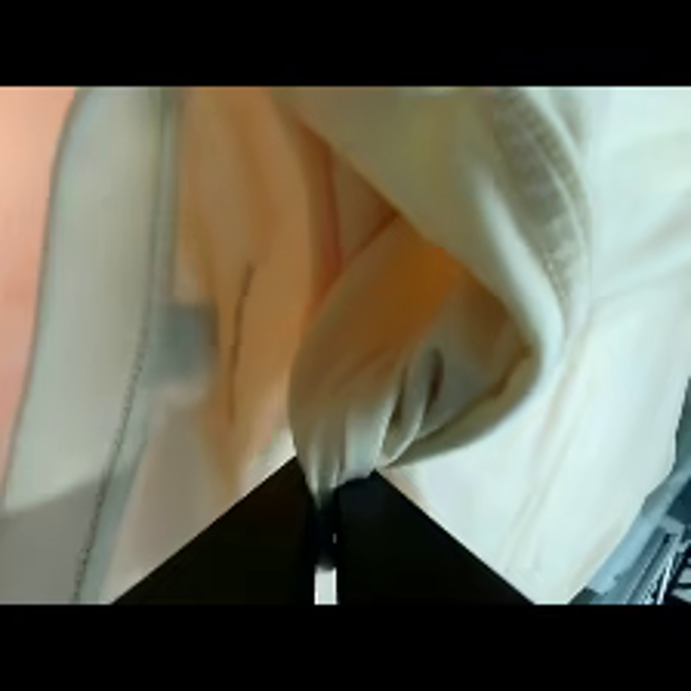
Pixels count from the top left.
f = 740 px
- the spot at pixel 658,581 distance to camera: 83.8 centimetres
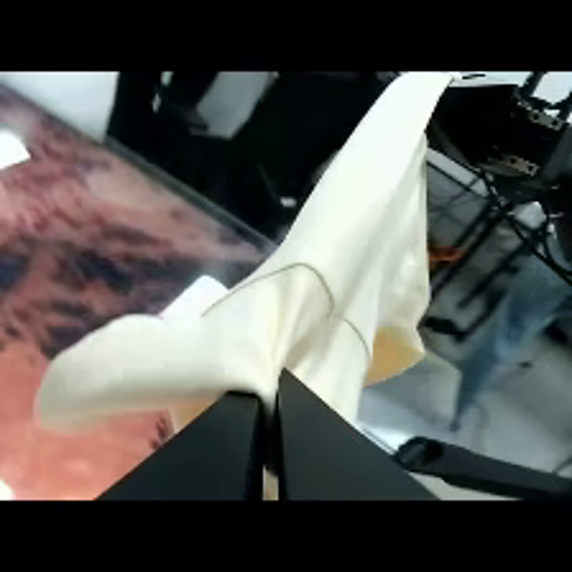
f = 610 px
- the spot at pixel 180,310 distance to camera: 91.4 centimetres
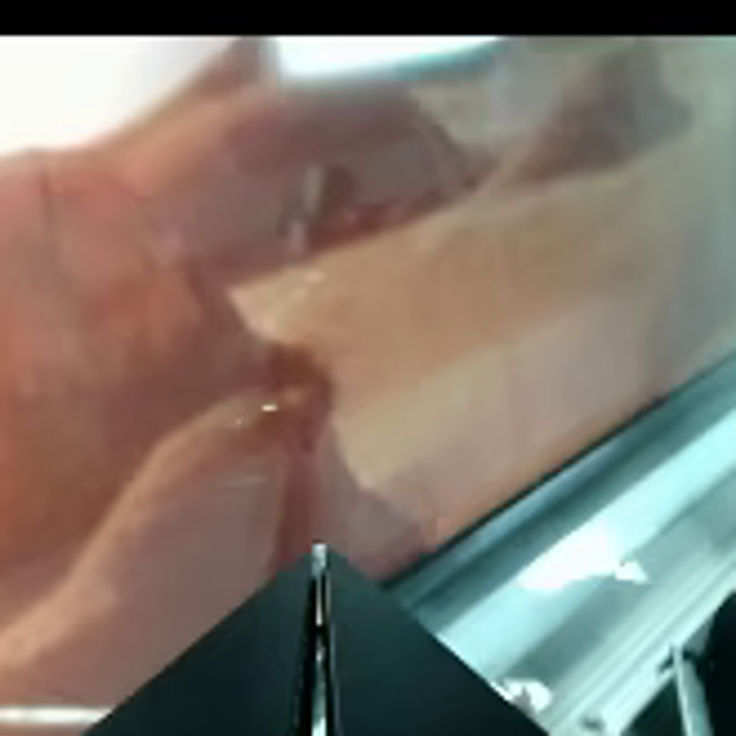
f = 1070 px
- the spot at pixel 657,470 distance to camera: 66.7 centimetres
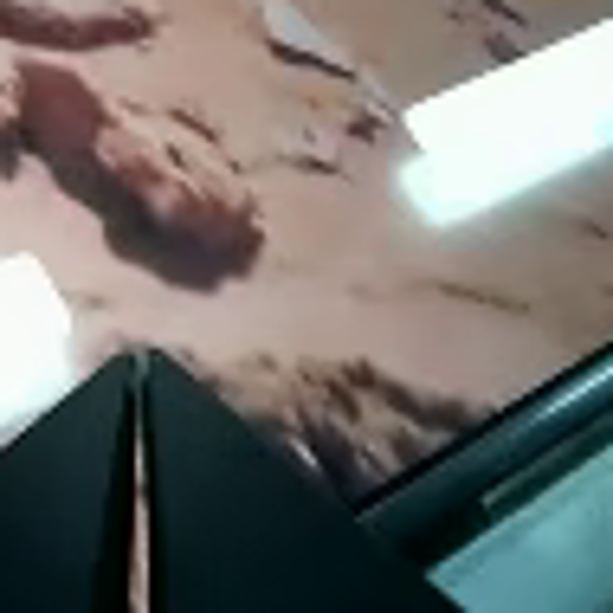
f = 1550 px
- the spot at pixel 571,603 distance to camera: 46.8 centimetres
